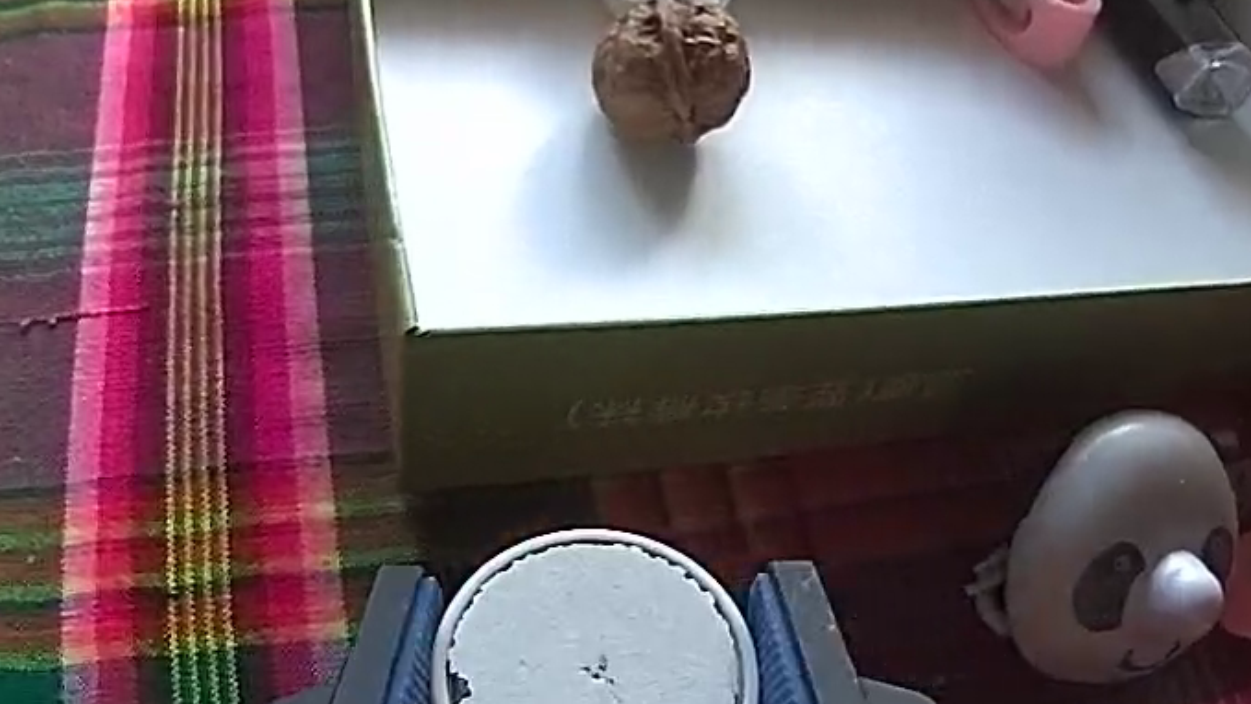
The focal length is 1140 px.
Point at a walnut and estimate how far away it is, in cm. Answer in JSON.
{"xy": [667, 65], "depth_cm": 19.0}
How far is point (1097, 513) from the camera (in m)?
0.14
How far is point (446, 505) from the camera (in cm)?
15.7
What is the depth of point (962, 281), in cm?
19.9
